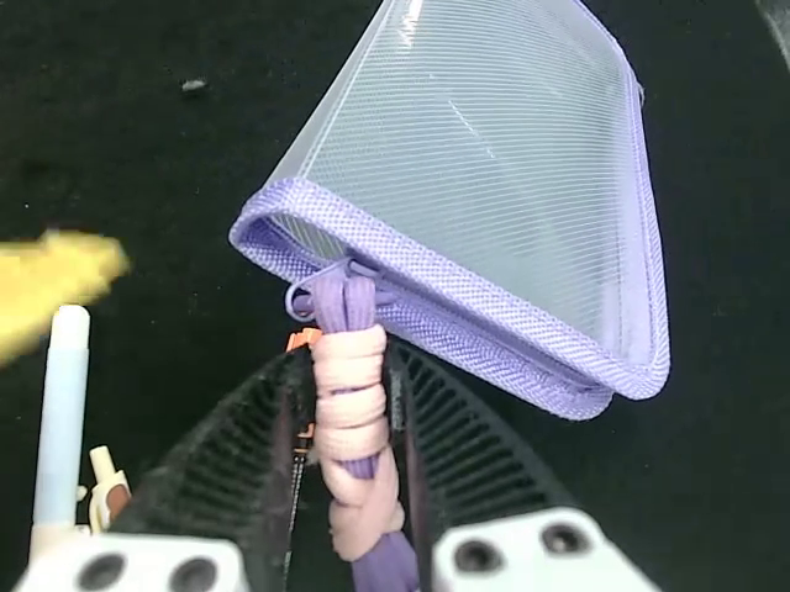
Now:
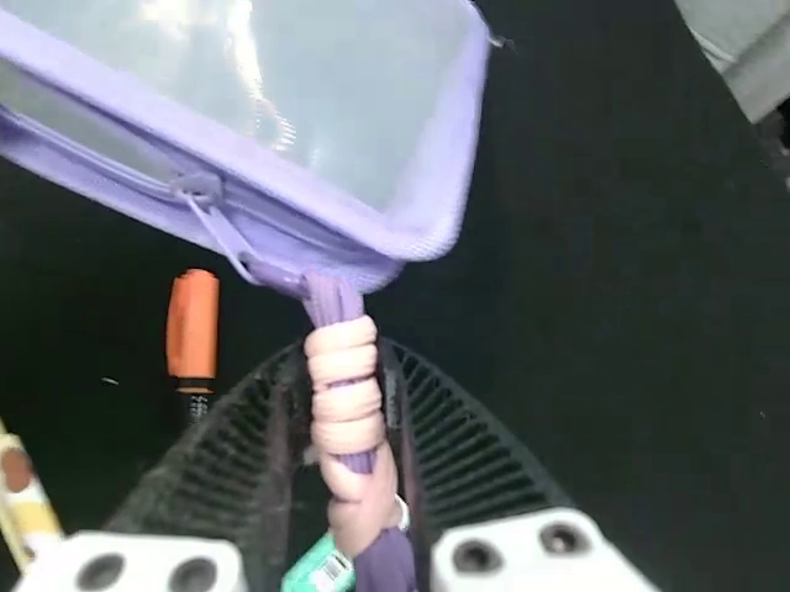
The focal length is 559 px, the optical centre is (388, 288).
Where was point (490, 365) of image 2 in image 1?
[578, 466]
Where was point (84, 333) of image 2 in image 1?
[202, 379]
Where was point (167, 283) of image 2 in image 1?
[284, 338]
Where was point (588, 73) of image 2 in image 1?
[714, 178]
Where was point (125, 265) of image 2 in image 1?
[248, 316]
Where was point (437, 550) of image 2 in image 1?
on the gripper
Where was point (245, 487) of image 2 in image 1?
on the gripper
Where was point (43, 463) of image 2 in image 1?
hidden
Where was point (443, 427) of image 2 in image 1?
on the gripper
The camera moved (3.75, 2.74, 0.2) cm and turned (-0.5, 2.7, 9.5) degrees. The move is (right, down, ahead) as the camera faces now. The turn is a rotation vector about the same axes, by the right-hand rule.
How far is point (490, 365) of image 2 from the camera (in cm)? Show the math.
Same point in image 1: (578, 466)
Lens distortion: small
Without the rotation = (578, 466) rotated by (0.5, -2.7, -9.5) degrees = (574, 427)
Disparity in x = 574 - 490 = 84 px
Pixels from centre = 574 - 388 = 186 px
Depth = (focal length * move right - pixels from centre * move ahead) / disparity = (559 * 3.75 - 186 * 0.2) / 84 = (2096.25 - 37.2) / 84 = 2059.05 / 84 = 24.5 cm
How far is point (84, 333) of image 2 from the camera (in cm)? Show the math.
Same point in image 1: (202, 379)
Lens distortion: small
Without the rotation = (202, 379) rotated by (0.5, -2.7, -9.5) degrees = (190, 408)
Disparity in x = 190 - 84 = 106 px
Pixels from centre = 190 - 388 = -198 px
Depth = (focal length * move right - pixels from centre * move ahead) / disparity = (559 * 3.75 - (-198) * 0.2) / 106 = (2096.25 - (-39.6)) / 106 = 2135.85 / 106 = 20.1 cm
